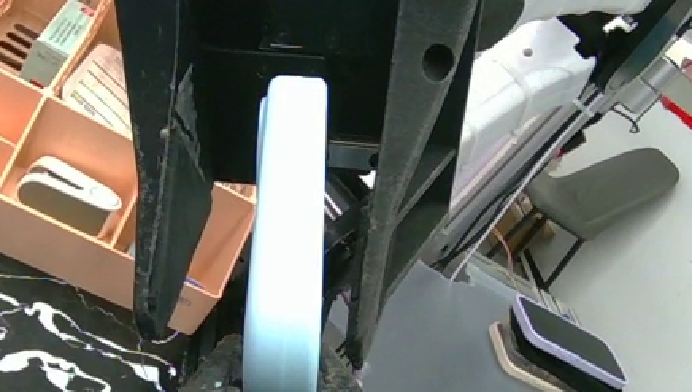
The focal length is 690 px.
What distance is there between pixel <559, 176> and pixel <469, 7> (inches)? Roughly 118.1 in.
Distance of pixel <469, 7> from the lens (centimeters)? Roughly 18.1 cm.
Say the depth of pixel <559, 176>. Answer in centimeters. About 305.0 cm from the camera.
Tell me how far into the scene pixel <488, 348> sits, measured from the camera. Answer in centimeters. The camera is 76.9 cm from pixel <488, 348>.
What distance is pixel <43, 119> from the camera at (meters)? I'd say 0.448 m.
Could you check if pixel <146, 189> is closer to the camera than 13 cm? Nope
